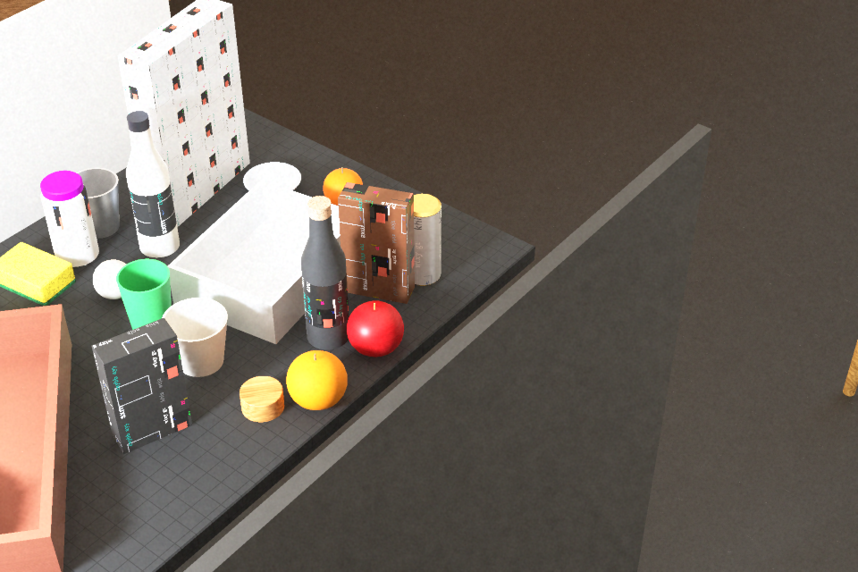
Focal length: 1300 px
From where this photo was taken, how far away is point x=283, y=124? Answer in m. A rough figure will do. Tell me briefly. Approximately 3.9 meters.
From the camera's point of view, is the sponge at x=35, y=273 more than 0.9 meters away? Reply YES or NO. YES
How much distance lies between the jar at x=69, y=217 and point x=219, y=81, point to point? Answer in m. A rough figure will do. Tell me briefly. Looks like 0.3 meters.
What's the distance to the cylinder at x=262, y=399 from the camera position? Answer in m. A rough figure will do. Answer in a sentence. It's 1.7 meters away.
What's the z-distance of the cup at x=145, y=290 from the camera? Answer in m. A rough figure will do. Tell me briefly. Roughly 1.8 meters from the viewpoint.
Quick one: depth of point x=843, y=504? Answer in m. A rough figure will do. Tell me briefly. Somewhere near 2.8 meters.
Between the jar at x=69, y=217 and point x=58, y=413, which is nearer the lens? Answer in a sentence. Point x=58, y=413 is closer to the camera.
